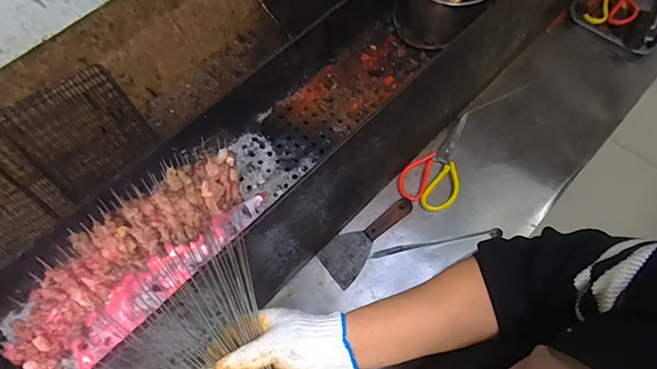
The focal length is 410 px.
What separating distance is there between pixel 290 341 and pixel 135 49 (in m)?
0.701

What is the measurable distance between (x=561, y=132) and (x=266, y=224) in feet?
2.057

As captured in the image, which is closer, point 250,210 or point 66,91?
point 250,210

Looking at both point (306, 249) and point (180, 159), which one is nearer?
point (180, 159)

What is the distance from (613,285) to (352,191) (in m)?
0.436

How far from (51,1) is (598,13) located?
46.92 inches

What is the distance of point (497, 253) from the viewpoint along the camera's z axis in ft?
1.362

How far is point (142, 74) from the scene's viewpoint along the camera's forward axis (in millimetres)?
879

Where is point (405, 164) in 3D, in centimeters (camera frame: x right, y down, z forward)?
(15.1, -3.8, 80.0)

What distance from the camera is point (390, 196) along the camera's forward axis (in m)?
0.806

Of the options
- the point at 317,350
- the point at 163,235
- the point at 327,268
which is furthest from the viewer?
the point at 327,268

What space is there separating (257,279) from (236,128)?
249mm

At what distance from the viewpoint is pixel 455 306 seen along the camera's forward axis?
16.00 inches

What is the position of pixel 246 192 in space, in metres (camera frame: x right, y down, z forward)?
(-0.125, 0.013, 0.647)

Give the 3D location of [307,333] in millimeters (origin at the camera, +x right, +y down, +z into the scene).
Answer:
(-20, 150, 417)

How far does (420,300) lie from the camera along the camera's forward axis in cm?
41.5

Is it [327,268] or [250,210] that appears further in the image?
[327,268]

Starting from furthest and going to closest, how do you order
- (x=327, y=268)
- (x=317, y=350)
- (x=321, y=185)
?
(x=327, y=268), (x=321, y=185), (x=317, y=350)

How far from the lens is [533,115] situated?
0.834 metres

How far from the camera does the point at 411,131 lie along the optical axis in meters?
0.721

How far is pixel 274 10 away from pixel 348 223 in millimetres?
519

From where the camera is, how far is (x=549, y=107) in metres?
1.026

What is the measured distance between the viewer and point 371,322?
1.365 feet
